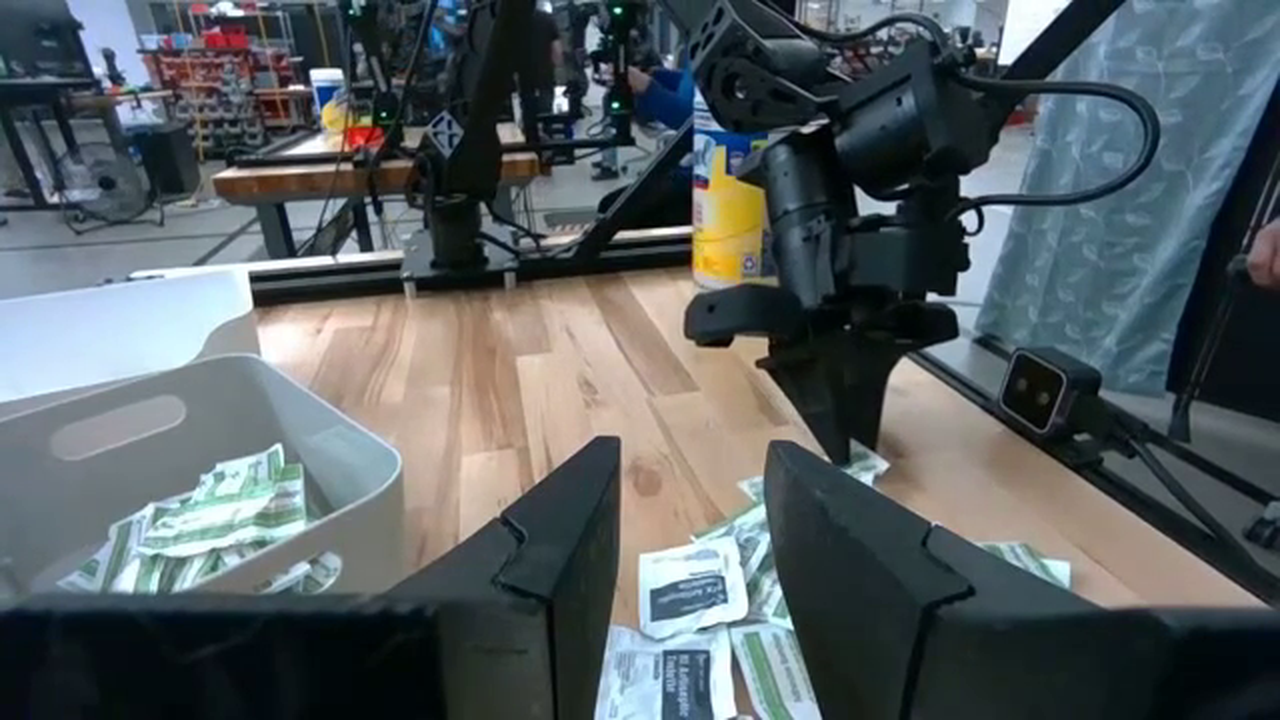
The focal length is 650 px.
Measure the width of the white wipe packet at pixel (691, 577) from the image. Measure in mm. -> Around 47 millimetres.
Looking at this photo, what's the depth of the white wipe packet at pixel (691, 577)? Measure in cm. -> Around 30.1 centimetres.
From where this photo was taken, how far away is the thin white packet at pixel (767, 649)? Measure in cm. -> Around 26.2 centimetres.
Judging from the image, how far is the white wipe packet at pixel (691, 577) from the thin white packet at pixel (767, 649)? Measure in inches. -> Around 2.0 inches.
